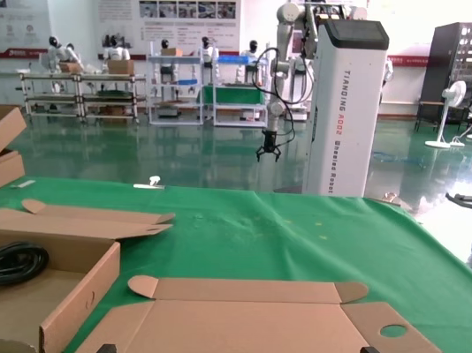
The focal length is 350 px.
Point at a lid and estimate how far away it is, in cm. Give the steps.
Pixel: (243, 331)
Opposite edges: (100, 321), (435, 346)
Size in the image = √((435 − 100)² + (346 − 321)²) = 336 px
Physical size ≈ 34.4 cm
Depth = focal length × physical size / size in the image = 350 × 34.4 / 336 = 35.8 cm
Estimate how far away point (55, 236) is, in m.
0.465
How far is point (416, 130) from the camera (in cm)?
501.6
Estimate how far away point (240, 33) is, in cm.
544.2
